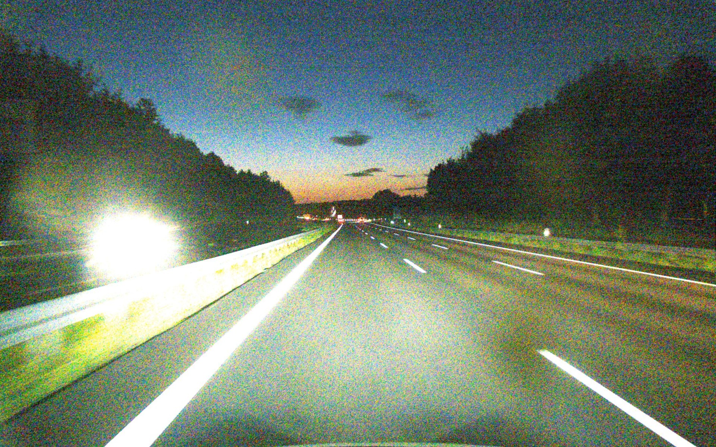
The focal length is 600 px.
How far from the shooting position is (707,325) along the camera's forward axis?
9.57 m

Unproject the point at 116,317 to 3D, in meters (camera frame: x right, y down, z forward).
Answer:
(-3.71, 1.39, 9.01)

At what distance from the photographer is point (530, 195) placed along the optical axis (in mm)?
65283

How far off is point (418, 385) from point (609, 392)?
176 cm

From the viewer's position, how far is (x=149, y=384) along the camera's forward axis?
5653 millimetres

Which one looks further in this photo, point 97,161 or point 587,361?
point 97,161

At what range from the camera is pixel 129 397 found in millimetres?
5188

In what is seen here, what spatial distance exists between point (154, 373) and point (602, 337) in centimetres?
590

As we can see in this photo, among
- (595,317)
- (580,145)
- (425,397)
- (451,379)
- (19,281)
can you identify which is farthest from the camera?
(580,145)

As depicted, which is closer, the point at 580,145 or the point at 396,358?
the point at 396,358

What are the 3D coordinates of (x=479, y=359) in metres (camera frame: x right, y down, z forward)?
(1.31, 1.52, 6.85)

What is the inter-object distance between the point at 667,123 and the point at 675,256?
14.3 m

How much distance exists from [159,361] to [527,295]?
28.6 feet

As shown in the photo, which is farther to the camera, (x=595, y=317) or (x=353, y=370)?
(x=595, y=317)

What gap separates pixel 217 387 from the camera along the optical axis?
557 cm

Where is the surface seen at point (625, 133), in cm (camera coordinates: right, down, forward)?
(1595, -499, 3670)

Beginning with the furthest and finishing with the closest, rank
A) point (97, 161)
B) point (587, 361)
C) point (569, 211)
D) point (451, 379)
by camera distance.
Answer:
point (97, 161) > point (569, 211) > point (587, 361) > point (451, 379)

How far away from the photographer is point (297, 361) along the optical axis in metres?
6.62

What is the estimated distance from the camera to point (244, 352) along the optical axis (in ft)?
23.4

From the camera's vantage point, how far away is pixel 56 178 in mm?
54653

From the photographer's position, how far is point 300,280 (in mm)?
15628

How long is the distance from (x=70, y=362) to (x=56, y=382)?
3.72 ft

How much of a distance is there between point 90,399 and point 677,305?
10881mm
